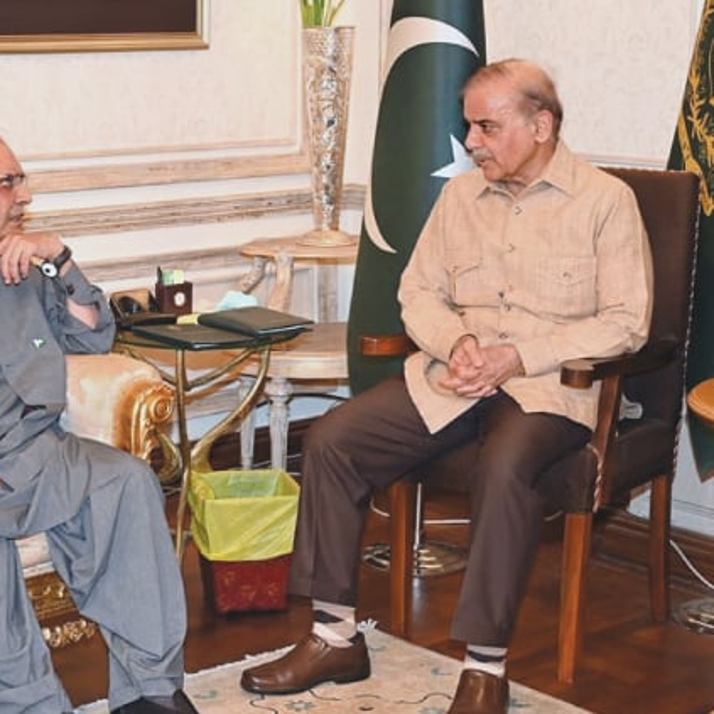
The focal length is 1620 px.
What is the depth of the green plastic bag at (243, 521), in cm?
391.2
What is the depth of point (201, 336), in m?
3.777
